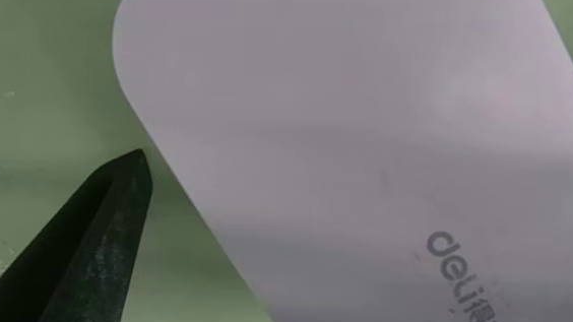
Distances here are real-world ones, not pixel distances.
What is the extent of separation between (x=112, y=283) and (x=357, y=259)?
1.49 inches

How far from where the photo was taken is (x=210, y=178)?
101mm

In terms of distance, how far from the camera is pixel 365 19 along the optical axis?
9.5 centimetres

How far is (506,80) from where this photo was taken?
9.5cm

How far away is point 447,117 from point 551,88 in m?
0.016

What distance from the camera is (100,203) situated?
0.104 m

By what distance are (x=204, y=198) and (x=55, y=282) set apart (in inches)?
0.98

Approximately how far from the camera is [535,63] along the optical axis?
0.310 feet

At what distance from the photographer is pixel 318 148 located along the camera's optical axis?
0.099 m

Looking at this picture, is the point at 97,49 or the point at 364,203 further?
the point at 97,49

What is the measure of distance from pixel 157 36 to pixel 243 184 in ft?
0.082

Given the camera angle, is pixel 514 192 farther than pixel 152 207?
No

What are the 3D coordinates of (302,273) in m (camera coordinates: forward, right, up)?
(0.103, 0.003, -0.018)

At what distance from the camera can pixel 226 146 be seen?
3.95 inches

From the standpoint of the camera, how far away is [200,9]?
0.097 metres

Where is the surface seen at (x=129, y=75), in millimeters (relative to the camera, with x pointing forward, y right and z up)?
(99, -23, 12)

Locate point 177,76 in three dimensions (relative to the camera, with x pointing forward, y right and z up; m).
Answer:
(0.099, -0.016, 0.012)

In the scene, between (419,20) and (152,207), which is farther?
(152,207)

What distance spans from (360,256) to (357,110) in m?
0.023

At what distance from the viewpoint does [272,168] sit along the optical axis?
0.101 meters
